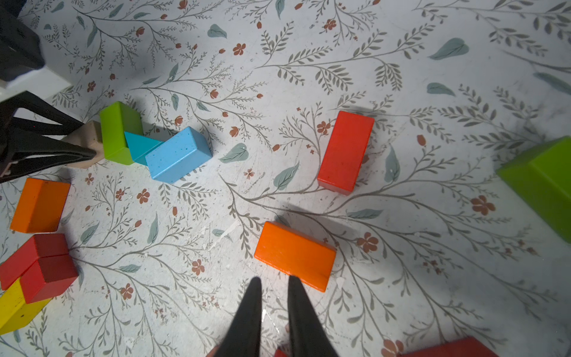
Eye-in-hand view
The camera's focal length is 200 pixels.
is it lined up with the orange brick at (293, 256) within 2.5cm or not
nope
is it lined up with the red brick at (344, 151) within 3.3cm or not
nope
is it lined up with the blue brick at (177, 155) within 4cm or not
nope
What's the depth of the blue brick at (177, 155) in this frame? Reply in plain English.
Somewhere near 20.1cm.
